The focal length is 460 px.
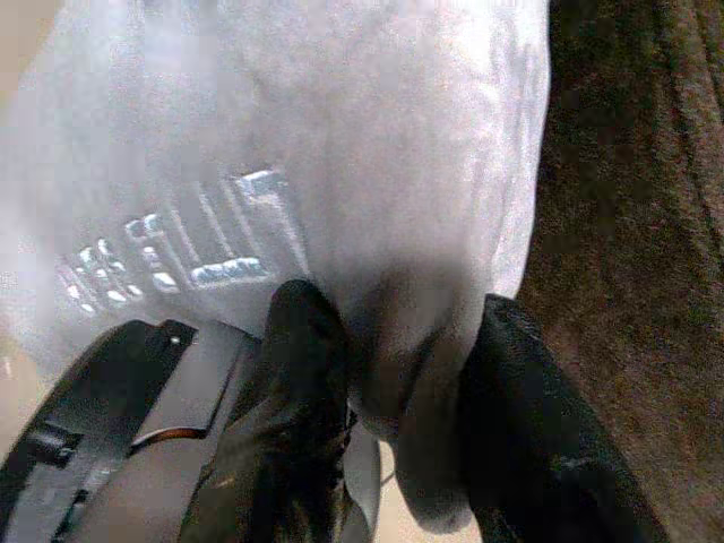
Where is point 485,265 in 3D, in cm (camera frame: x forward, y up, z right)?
(7.0, 0.0, 1.9)

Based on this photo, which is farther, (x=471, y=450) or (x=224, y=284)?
(x=224, y=284)

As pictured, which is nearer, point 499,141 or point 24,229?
point 499,141

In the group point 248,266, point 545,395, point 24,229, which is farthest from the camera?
point 24,229

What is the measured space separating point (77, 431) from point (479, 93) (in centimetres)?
10.2

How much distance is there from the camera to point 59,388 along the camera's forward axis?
0.320 ft

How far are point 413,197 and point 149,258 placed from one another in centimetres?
7.8

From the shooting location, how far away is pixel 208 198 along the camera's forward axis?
9.6 cm

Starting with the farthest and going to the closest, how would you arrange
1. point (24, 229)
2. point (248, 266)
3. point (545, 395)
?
point (24, 229) > point (248, 266) > point (545, 395)

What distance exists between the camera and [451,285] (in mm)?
69

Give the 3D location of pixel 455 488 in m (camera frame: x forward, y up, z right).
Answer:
(0.073, -0.035, 0.015)

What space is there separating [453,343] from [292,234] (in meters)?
0.036

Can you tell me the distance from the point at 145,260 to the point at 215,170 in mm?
40

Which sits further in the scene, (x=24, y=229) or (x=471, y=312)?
(x=24, y=229)

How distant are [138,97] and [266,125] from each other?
4.4 cm

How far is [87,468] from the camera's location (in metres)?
0.096

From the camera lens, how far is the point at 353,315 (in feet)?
0.264

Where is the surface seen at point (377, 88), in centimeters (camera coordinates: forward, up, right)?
(7.2, 2.8, 0.2)

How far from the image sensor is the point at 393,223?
0.238 feet

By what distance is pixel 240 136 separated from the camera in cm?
8.7

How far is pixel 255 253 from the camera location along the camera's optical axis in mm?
95

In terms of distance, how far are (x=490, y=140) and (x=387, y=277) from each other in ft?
0.087

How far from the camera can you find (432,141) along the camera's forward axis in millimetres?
70
